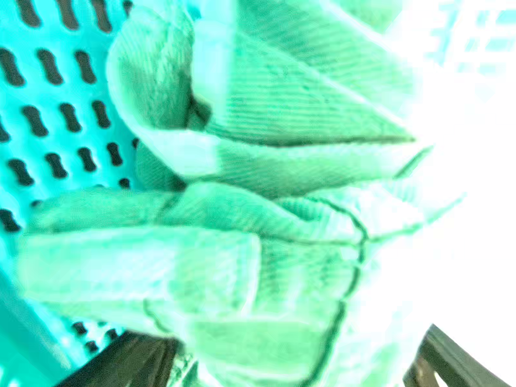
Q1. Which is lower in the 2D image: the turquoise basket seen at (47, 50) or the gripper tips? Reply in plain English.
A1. In the 2D image, the gripper tips appear lower than the turquoise basket seen at (47, 50).

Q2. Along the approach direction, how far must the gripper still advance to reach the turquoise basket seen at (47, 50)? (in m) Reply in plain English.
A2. The forward distance from the fingertips along the tool axis to the turquoise basket seen at (47, 50) is 0.02 m.

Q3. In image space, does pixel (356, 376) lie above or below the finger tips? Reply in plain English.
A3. In the picture, pixel (356, 376) is below the finger tips.

